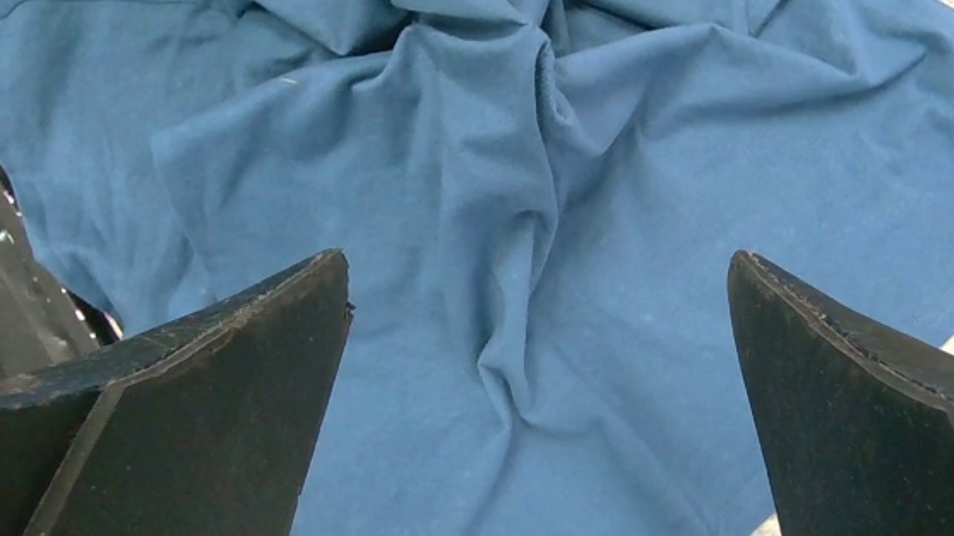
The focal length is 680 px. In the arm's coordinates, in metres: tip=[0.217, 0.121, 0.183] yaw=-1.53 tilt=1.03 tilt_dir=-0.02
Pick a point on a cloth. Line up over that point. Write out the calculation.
Cloth: at (454, 33)
Where the gripper would land: (522, 277)
Gap right in the picture ≈ -0.027 m
Gap up in the picture ≈ 0.084 m
Picture right, in the arm's axes = (cos(yaw), sin(yaw)) = (cos(-1.53), sin(-1.53)) = (0.041, -0.999)
Picture up, in the arm's axes = (-sin(yaw), cos(yaw)) = (0.999, 0.041)
Move = gap right × picture right + gap up × picture up = -0.027 × (0.041, -0.999) + 0.084 × (0.999, 0.041) = (0.083, 0.030) m
Target = tip + move = (0.217, 0.121) + (0.083, 0.030) = (0.300, 0.151) m
Length of the move = √(0.083² + 0.030²) = 0.088 m
Lined up already (within 0.02 m)? 0.088 ≥ 0.02, so no
